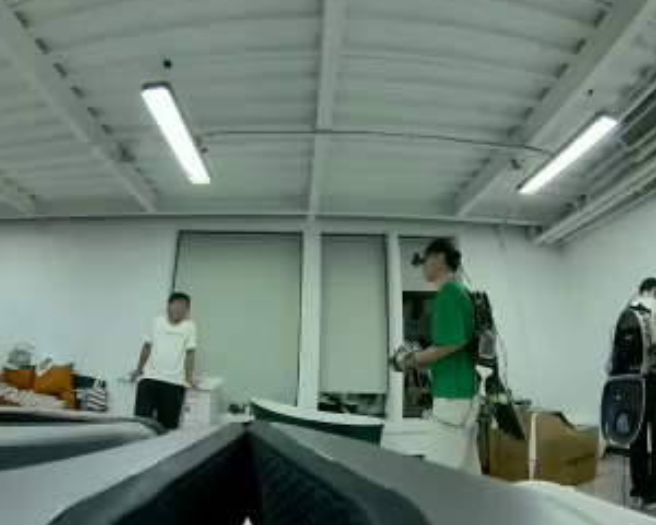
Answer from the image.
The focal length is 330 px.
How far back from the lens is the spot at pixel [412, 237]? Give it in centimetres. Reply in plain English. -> The estimated depth of the spot at pixel [412, 237] from the camera is 423.0 cm.
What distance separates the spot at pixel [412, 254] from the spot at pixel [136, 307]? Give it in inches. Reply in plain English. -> The straight-line distance between the spot at pixel [412, 254] and the spot at pixel [136, 307] is 135.8 in.
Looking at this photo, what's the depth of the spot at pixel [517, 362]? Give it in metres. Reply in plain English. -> The spot at pixel [517, 362] appears at a camera distance of 3.688 m.
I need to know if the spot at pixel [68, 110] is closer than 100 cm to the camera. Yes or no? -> no
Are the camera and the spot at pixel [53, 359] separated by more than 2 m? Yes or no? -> yes
